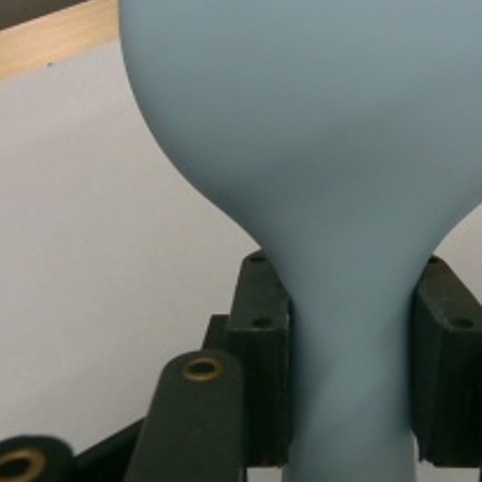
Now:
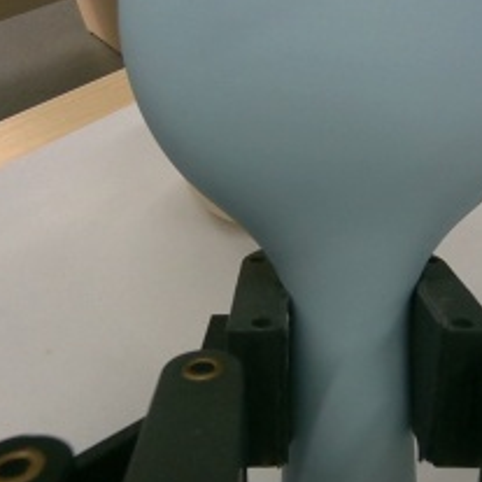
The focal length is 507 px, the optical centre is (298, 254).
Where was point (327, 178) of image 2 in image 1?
moved
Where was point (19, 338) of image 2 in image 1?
[200, 199]
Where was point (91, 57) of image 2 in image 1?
out of view
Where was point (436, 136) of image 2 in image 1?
moved
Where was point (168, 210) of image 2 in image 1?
hidden
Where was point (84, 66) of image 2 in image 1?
out of view
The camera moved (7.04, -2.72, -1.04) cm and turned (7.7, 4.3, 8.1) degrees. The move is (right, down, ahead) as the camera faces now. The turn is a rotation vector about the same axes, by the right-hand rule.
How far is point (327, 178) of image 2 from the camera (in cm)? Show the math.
In image 1: it moved, so can't triangulate
Depth: about 7.0 cm
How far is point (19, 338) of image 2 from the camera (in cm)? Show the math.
In image 1: (200, 199)
Lens distortion: small
Without the rotation = (200, 199) rotated by (-7.7, -4.3, -8.1) degrees = (158, 284)
Disparity in x = 158 - 19 = 139 px
Pixels from centre = 158 - 298 = -140 px
Depth = (focal length * move right - pixels from centre * move ahead) / disparity = (507 * 7.04 - (-140) * (-1.04)) / 139 = (3569.28 - 145.6) / 139 = 3423.68 / 139 = 24.6 cm
